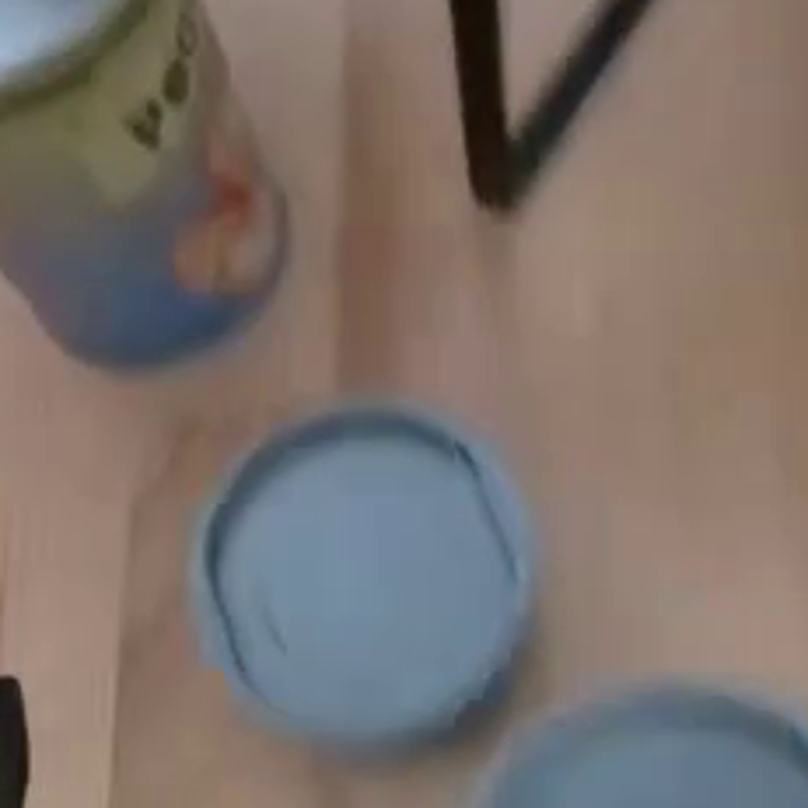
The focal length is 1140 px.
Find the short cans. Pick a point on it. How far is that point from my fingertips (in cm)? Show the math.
Where the fingertips would meet: at (442, 716), depth: about 10.9 cm
Short cans: at (362, 571), depth: about 21.2 cm
Forward = object depth - fingertip depth = 21.2 - 10.9 = 10.3 cm
Right of the fingertips: about -0.5 cm
Down from the fingertips: about -0.9 cm
Total distance = sqrt(forward^2 + right^2 + down^2) = sqrt(10.3^2 + (-0.5)^2 + (-0.9)^2) = 10.4 cm
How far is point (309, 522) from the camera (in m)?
0.22
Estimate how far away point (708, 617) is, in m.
0.22
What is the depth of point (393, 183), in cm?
26.9
